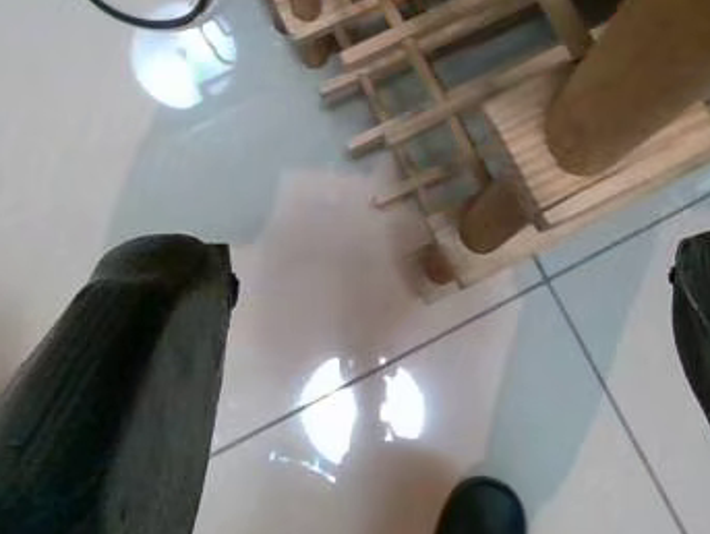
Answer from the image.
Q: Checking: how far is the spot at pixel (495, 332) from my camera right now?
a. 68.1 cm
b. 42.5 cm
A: a
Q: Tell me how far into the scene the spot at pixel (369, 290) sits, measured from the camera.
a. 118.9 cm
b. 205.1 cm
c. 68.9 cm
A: c
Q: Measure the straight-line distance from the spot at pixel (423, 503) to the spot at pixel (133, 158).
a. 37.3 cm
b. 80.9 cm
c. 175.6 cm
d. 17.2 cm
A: a
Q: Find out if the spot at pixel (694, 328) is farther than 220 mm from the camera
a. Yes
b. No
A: b
